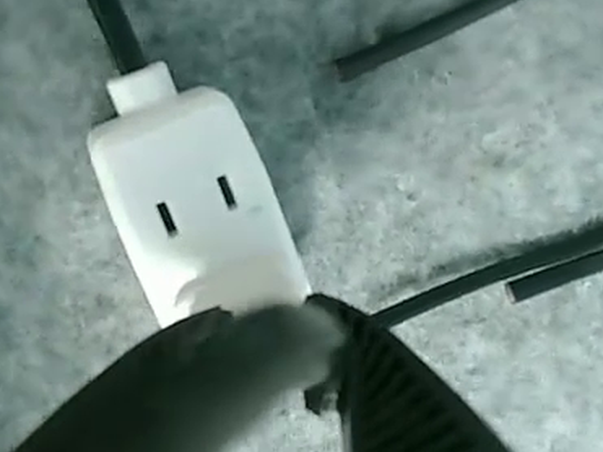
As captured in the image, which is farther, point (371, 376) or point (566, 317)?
point (566, 317)

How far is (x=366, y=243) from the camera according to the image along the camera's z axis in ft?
0.48

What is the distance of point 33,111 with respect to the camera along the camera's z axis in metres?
0.13

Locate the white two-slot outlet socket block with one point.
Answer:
[194, 204]

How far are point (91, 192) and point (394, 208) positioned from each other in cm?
5.7

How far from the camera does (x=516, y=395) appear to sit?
162mm

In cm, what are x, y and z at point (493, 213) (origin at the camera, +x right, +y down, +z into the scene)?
(3.9, -0.2, 14.8)

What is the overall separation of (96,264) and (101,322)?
0.039 ft

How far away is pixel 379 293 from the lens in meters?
0.15

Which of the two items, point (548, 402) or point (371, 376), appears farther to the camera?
point (548, 402)

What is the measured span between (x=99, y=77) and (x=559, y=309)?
0.10 metres

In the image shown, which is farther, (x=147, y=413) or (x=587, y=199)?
(x=587, y=199)

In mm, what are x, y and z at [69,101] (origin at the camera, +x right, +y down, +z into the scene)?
(-40, -21, 126)

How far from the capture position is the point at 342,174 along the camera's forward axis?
0.461 feet

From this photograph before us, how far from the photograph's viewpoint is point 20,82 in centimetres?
12.4

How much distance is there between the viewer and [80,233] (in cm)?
13.5

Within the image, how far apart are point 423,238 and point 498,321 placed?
0.03m

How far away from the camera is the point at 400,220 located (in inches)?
5.74
